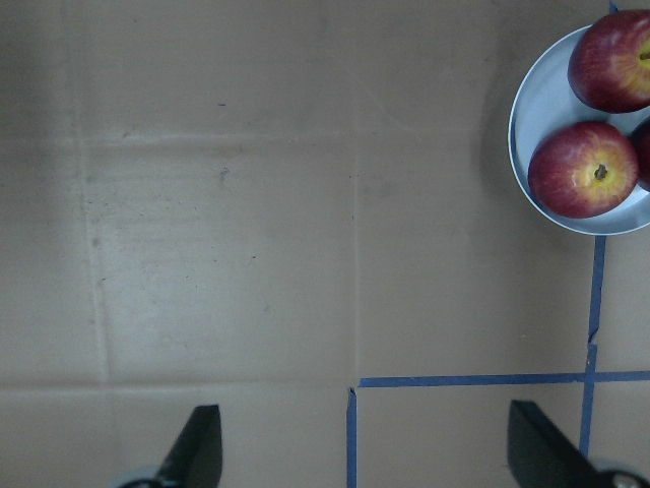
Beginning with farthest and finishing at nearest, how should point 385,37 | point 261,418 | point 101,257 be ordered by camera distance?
point 261,418
point 101,257
point 385,37

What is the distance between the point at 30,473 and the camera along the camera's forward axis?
18.92 inches

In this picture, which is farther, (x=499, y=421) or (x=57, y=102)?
(x=499, y=421)

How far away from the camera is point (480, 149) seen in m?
0.43

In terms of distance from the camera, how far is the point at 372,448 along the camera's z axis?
47.9 centimetres

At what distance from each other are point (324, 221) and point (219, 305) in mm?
129

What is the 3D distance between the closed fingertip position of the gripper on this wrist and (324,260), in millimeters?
290

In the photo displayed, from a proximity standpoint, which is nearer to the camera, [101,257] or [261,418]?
[101,257]

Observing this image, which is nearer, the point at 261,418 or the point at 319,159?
the point at 319,159

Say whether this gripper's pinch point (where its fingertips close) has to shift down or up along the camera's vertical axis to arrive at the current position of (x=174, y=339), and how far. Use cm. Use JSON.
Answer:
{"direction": "down", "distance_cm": 3.3}

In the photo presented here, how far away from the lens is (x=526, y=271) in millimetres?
450

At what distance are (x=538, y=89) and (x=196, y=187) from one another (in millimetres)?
320

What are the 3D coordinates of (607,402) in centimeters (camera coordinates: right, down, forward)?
(28.4, 15.8, 47.4)

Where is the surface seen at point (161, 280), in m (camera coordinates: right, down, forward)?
(-0.156, 0.033, 0.448)

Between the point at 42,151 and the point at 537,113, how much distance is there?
0.45 m

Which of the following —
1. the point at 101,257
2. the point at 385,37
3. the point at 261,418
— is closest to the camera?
the point at 385,37

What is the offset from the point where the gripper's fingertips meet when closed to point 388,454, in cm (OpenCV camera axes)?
(5.1, 15.6, 32.0)

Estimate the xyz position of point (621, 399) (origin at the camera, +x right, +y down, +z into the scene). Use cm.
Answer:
(29.7, 15.5, 47.3)

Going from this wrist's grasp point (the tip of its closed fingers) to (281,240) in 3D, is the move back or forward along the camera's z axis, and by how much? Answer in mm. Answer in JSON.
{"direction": "forward", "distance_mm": 283}

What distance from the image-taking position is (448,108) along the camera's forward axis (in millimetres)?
425

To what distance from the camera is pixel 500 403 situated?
1.549 ft

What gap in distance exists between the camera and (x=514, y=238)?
1.459 feet

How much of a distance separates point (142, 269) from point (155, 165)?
0.326ft

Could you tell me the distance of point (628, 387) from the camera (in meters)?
0.47

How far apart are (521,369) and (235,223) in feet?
1.03

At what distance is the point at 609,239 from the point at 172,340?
43.0 cm

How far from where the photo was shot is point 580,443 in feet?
1.58
